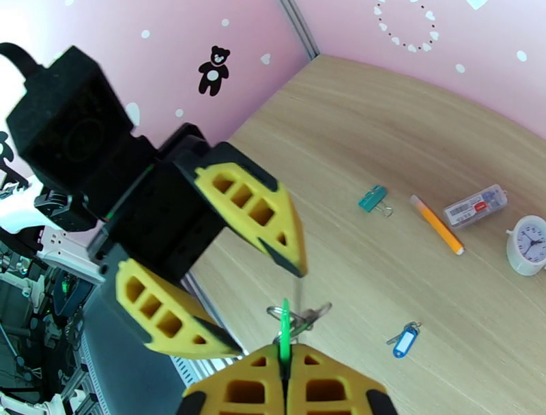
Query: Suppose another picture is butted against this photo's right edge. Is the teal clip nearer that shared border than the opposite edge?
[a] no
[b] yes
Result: [b] yes
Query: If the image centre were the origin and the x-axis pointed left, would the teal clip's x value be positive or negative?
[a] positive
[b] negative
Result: [b] negative
